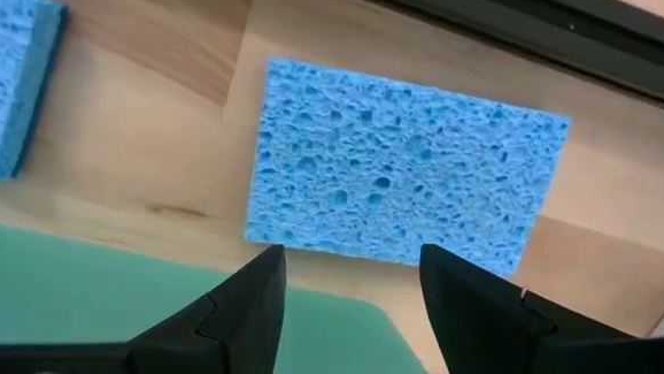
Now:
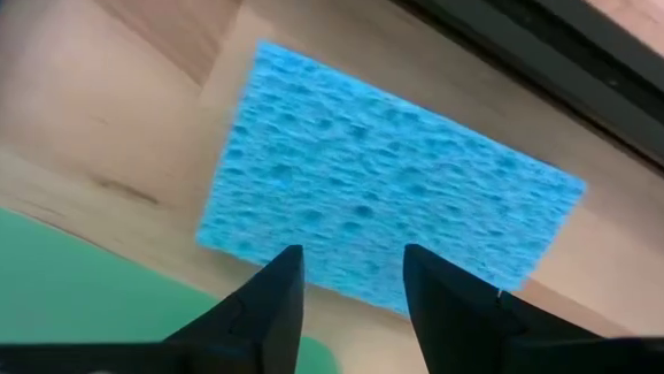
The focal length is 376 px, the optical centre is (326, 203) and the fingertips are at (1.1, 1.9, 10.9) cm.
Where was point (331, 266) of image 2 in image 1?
[364, 237]
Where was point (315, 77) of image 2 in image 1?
[318, 77]
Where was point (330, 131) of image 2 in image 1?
[340, 120]
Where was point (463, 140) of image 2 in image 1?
[454, 103]
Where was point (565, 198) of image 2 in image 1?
[556, 135]
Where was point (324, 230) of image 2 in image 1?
[352, 206]
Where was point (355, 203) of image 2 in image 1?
[374, 176]
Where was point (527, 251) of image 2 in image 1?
[533, 188]
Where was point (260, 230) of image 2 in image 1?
[297, 218]
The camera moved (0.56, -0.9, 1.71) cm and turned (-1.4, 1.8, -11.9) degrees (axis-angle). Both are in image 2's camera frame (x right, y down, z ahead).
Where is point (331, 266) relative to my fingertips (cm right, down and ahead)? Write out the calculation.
Match in image 1: (364, 237)
Lens distortion: small
Corrected for the turn = (364, 237) rotated by (1.4, -1.8, 11.9) degrees = (345, 234)
Shift in y = 234 - 266 = -32 px
Pixels from centre = 234 - 203 = 31 px
Depth = (focal length × move down - pixels from centre × move ahead) / shift = (376 × (-0.9) - 31 × 1.71) / (-32) = (-338.4 - 53.01) / (-32) = -391.41 / (-32) = 12.2 cm
Right of the camera = (x - centre x) × depth / focal length = (331 - 326) × 12.2 / 376 = 0.2 cm
Down from the camera = (y - centre y) × depth / focal length = (266 - 203) × 12.2 / 376 = 2.0 cm
Offset = (right, down, depth) - fingertips = (0.2, 2.0, 12.2) - (1.1, 1.9, 10.9) = (-0.9, 0.1, 1.3) cm
Between the fingers? maybe
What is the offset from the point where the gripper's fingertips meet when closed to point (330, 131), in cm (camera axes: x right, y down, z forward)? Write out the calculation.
Match in image 1: (340, 120)
Lens distortion: small
Corrected for the turn = (340, 120) rotated by (1.4, -1.8, 11.9) degrees = (346, 114)
Shift in y = 114 - 131 = -17 px
Pixels from centre = 114 - 203 = -89 px
Depth = (focal length × move down - pixels from centre × move ahead) / shift = (376 × (-0.9) - (-89) × 1.71) / (-17) = (-338.4 - (-152.19)) / (-17) = -186.21 / (-17) = 11.0 cm
Right of the camera = (x - centre x) × depth / focal length = (330 - 326) × 11.0 / 376 = 0.1 cm
Down from the camera = (y - centre y) × depth / focal length = (131 - 203) × 11.0 / 376 = -2.1 cm
Offset = (right, down, depth) - fingertips = (0.1, -2.1, 11.0) - (1.1, 1.9, 10.9) = (-1.0, -4.0, 0.1) cm
Between the fingers? no
